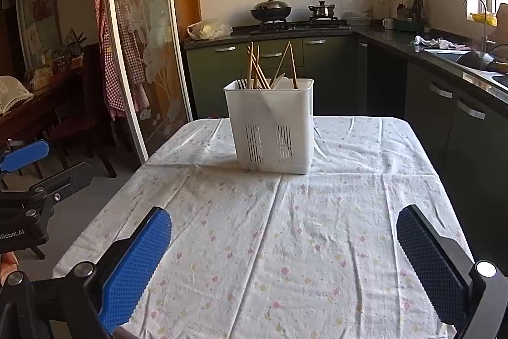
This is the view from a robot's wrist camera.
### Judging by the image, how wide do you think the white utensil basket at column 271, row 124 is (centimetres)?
14.1cm.

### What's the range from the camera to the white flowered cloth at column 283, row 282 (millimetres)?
296mm.

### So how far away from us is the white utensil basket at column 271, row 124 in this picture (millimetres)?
461mm.

